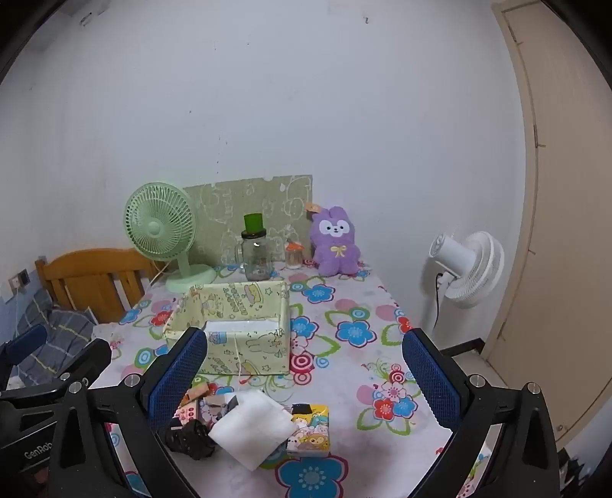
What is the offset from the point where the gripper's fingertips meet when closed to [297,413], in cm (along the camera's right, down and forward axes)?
(-1.0, 15.9, 13.0)

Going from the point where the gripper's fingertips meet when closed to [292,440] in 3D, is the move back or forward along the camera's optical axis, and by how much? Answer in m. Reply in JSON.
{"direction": "forward", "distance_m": 0.091}

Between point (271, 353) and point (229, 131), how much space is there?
64.4 cm

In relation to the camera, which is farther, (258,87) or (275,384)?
(258,87)

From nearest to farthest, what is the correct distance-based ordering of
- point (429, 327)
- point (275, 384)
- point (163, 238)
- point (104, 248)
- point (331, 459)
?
point (331, 459), point (275, 384), point (163, 238), point (104, 248), point (429, 327)

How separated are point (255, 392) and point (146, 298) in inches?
20.60

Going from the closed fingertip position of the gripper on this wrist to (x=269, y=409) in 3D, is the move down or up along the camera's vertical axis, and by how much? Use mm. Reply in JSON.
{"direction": "down", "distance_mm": 137}

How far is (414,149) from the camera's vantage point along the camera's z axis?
2.261 ft

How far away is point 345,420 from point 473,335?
126.8 centimetres

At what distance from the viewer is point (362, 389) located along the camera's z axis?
0.313 metres

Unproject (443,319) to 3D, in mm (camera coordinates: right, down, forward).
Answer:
(687, 280, 994)

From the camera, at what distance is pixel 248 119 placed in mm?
618

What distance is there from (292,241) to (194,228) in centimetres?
33.3

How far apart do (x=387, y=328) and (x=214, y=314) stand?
357mm

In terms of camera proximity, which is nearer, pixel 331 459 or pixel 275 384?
pixel 331 459

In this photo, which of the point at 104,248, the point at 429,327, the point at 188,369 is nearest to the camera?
the point at 188,369

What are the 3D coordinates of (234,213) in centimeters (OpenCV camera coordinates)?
(-22.5, -15.8, 73.2)

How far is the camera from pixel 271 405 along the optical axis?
242 millimetres

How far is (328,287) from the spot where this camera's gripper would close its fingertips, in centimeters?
48.6

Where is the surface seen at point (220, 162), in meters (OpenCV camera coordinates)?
(-0.263, -0.313, 0.664)

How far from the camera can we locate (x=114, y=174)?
2.010ft

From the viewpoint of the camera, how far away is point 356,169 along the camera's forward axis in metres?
0.708

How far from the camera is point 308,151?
677mm

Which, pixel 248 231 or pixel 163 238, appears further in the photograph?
pixel 248 231

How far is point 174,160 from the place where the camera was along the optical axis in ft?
2.093

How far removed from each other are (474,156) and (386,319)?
789 millimetres

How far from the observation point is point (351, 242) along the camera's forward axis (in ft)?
2.241
